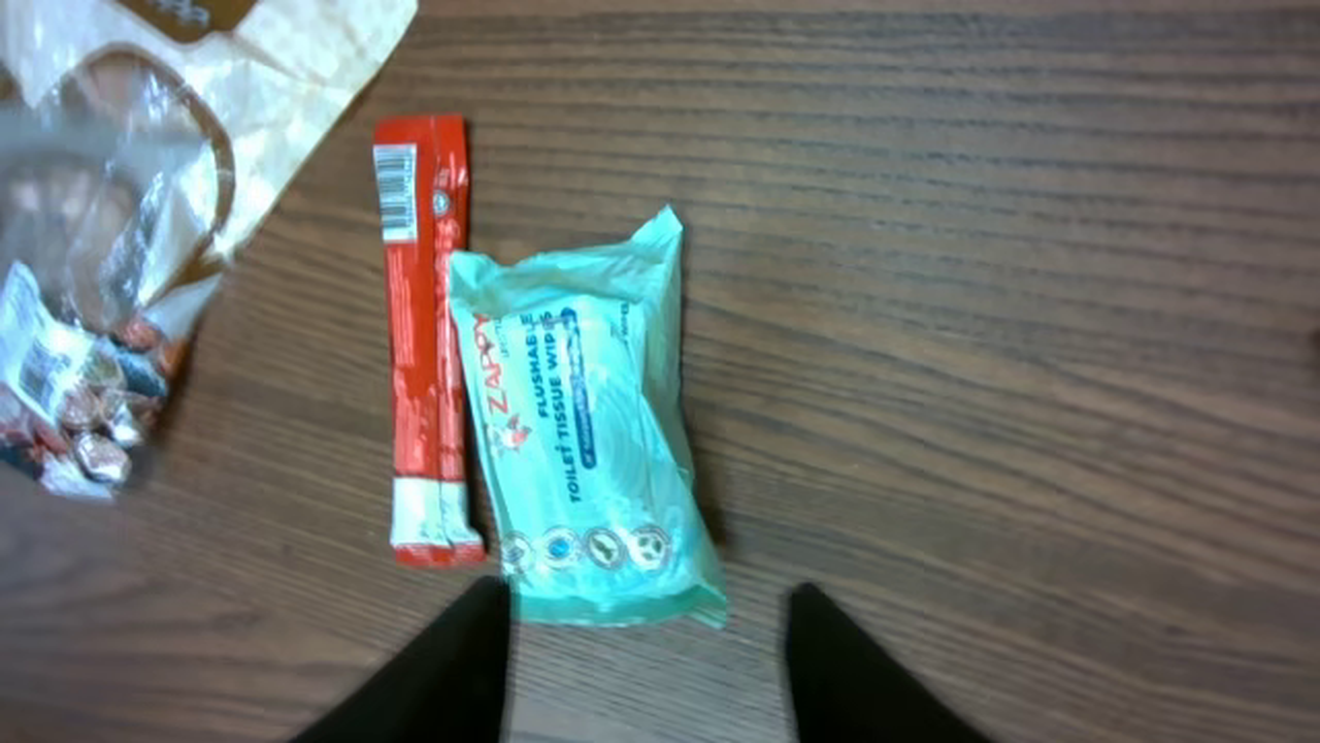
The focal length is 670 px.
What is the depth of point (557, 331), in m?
0.202
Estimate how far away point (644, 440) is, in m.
0.204
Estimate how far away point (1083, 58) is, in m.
0.196
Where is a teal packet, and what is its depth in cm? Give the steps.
Position in the image: (566, 318)
Edge pixels: (564, 252), (609, 623)
Apparent size = √((609 − 564)² + (623 − 252)²) = 374 px
True size ≈ 12.1 cm
Depth = focal length × true size / apparent size = 670 × 12.1 / 374 = 21.7 cm
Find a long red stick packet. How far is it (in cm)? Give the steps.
Position in the image: (419, 153)
Edge pixels: (418, 116), (437, 565)
Apparent size = √((437 − 418)² + (565 − 116)²) = 449 px
True size ≈ 15.6 cm
Depth = focal length × true size / apparent size = 670 × 15.6 / 449 = 23.3 cm
